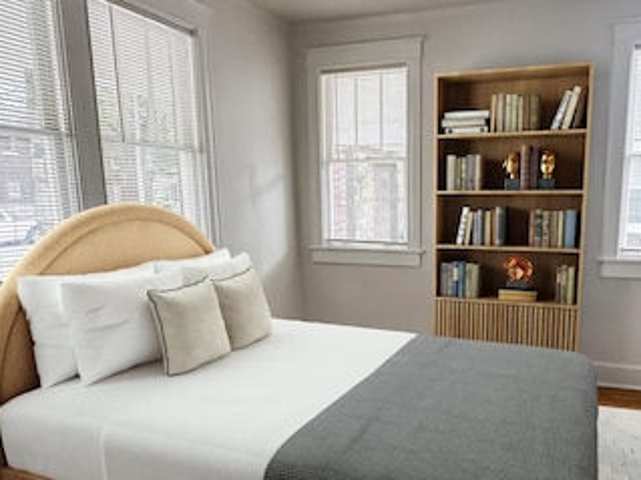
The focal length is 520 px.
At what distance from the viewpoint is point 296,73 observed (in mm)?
4321

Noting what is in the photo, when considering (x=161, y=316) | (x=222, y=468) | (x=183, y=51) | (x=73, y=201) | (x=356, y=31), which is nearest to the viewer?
(x=222, y=468)

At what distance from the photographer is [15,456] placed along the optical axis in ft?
7.10

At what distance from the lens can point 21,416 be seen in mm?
2127

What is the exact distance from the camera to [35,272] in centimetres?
240

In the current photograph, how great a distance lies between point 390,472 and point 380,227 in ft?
9.35

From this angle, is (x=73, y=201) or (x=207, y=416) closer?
(x=207, y=416)

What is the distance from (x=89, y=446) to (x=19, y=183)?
4.04 ft

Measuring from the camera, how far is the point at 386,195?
13.4 feet

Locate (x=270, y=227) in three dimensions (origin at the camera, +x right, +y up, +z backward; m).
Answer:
(-0.33, 0.07, -4.12)

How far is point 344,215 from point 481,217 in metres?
1.17

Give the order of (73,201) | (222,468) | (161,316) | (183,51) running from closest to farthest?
1. (222,468)
2. (161,316)
3. (73,201)
4. (183,51)

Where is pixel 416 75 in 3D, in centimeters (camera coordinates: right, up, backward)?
(74, 118, -387)

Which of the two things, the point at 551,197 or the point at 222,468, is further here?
the point at 551,197

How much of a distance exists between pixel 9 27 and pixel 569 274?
10.5 ft

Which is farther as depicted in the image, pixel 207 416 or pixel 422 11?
pixel 422 11

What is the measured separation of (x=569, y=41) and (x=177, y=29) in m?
2.46

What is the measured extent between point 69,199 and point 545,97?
2.92m

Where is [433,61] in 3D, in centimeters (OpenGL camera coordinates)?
(85, 128, -382)

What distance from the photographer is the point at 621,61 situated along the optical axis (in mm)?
3205

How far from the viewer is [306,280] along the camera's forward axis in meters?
4.49

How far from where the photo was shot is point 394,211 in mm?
4071

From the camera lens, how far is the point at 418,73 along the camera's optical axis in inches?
152
